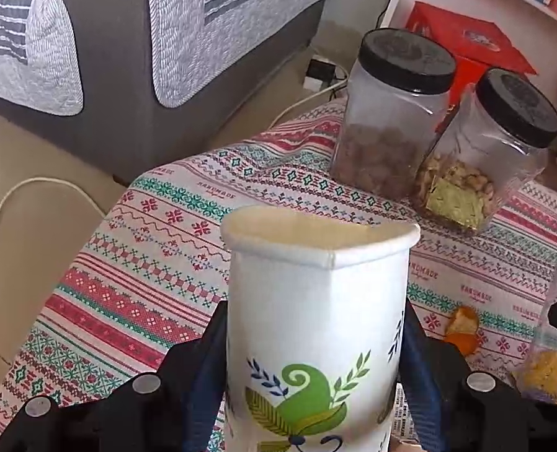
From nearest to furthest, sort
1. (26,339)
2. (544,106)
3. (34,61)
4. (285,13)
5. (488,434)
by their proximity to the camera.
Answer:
(488,434), (26,339), (544,106), (34,61), (285,13)

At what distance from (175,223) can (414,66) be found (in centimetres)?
24.9

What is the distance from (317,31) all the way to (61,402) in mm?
1141

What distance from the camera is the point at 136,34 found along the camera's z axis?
1.249 ft

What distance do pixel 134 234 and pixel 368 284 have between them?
11.12 inches

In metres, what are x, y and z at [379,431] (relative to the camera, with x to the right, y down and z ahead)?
(0.027, 0.058, 0.093)

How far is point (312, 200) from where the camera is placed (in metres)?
0.388

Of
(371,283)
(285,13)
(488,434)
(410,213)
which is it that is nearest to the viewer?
(488,434)

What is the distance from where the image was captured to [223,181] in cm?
39.1

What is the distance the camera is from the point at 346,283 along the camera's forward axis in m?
0.079

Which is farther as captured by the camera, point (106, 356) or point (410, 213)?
point (410, 213)

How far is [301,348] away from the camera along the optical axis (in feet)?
0.266

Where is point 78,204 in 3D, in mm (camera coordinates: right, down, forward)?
(-362, -36, 621)

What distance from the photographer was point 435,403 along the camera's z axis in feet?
0.230

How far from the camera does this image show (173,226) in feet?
1.095

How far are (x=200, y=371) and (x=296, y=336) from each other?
24 mm

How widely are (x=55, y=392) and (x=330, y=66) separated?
0.952m

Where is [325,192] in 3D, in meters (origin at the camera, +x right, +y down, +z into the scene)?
(0.049, -0.034, 0.393)

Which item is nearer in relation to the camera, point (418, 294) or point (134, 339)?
point (134, 339)

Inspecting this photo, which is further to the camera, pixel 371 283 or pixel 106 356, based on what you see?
pixel 106 356

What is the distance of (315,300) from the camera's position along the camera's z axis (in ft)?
0.259

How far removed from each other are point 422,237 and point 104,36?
1.463ft

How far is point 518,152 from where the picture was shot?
28.5cm
